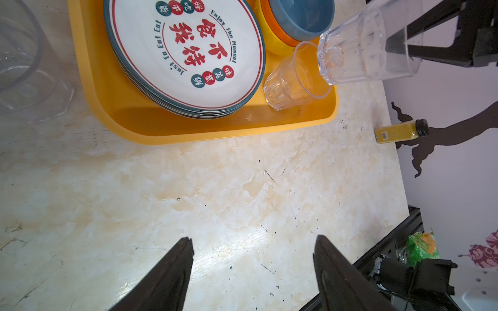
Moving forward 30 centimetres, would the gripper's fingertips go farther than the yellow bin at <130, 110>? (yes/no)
yes
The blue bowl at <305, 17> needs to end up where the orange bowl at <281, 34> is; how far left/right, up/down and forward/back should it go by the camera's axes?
4.8 centimetres left / 4.8 centimetres down / 3.4 centimetres back
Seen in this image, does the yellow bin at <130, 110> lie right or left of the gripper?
left
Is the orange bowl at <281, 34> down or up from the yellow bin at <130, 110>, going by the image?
up
